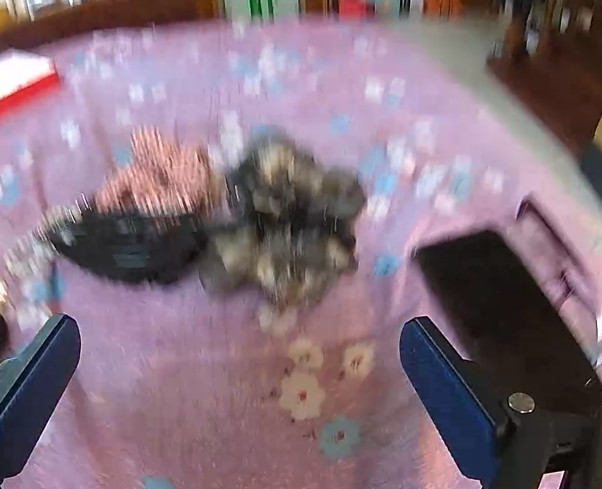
Is the camera closer to the spot at pixel (71, 322) than to the dark phone seen at (500, 301)?
Yep.

For the log: distance between the dark phone seen at (500, 301) and the spot at pixel (315, 202)?
Approx. 131 mm.

how far away is the spot at pixel (418, 313) from the spot at pixel (369, 168)
Approx. 144 mm.

What's the camera depth reading for the spot at pixel (315, 202)?
Approx. 222 mm.

Now determine: the spot at pixel (418, 313) or the spot at pixel (481, 166), which is farther from the camera?
The spot at pixel (481, 166).

Need depth of the spot at pixel (422, 440) from the camera.
Approx. 169 mm.

Can you tell how far the spot at pixel (369, 168) is from the camera?
Approx. 318 mm.

In this picture, how far from the camera is the spot at pixel (403, 100)?
Approx. 411 mm.

